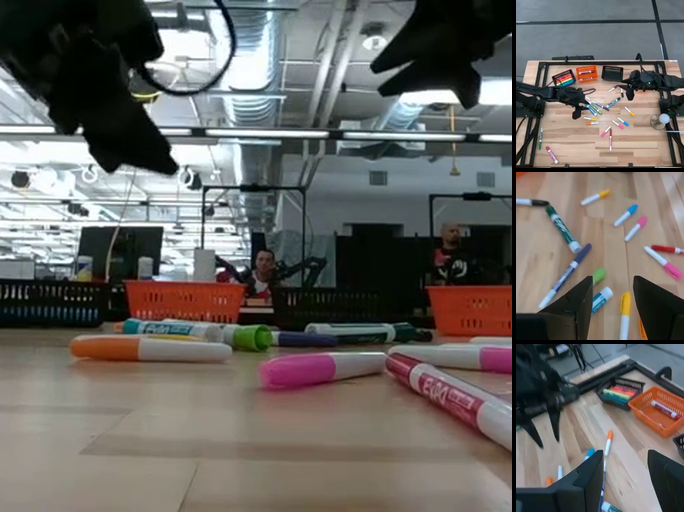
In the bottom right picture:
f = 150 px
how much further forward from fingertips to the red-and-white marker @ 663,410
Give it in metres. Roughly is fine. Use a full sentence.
In the pointing direction, the distance still to close between the jaws and the red-and-white marker @ 663,410 is 0.35 m.
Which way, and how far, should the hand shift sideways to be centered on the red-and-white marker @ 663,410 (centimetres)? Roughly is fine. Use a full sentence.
The side offset from the fingertips to the red-and-white marker @ 663,410 works out to 15 cm right.
